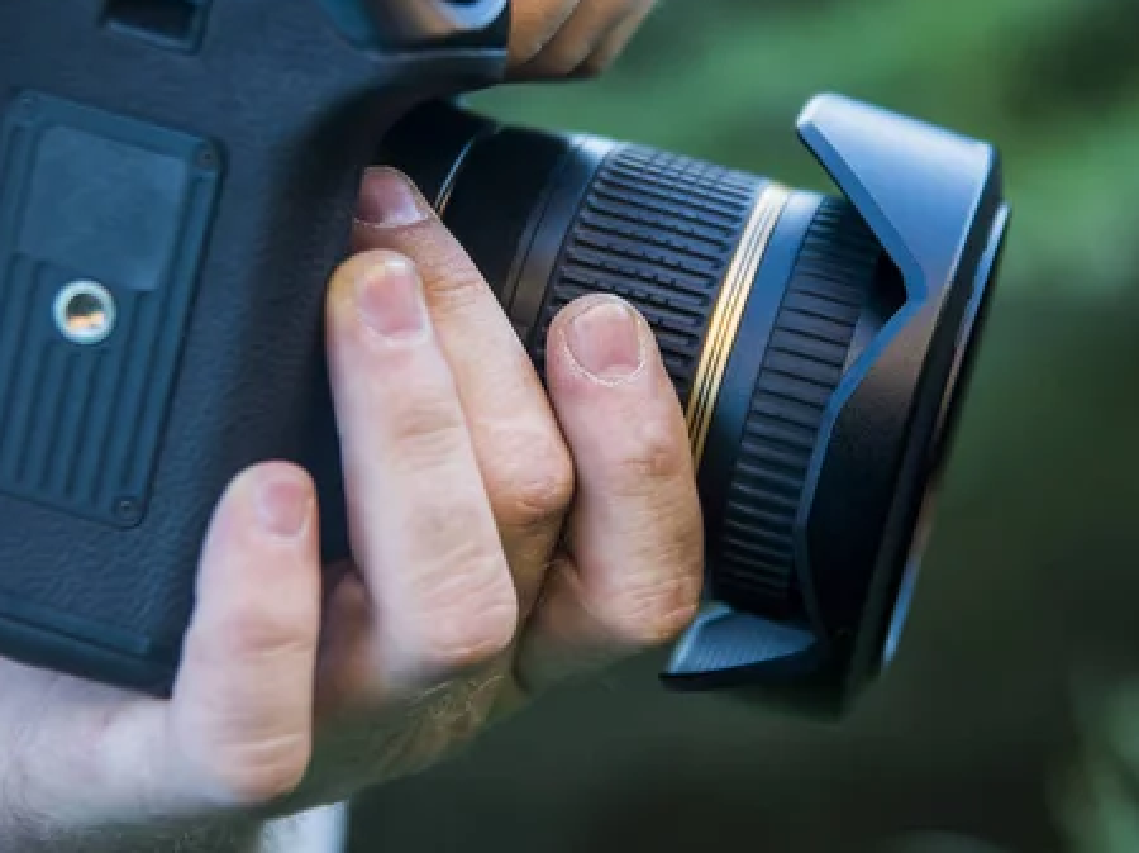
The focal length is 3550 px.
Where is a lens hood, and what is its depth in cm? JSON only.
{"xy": [871, 413], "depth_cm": 57.5}
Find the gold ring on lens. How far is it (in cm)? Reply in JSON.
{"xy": [730, 315], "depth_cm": 59.1}
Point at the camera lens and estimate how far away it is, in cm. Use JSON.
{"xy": [760, 348], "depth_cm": 58.8}
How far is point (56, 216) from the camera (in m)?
0.521
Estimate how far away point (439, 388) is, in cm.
54.2
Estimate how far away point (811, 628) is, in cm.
59.6
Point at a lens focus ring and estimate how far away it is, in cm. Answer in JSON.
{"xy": [793, 408], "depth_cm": 58.7}
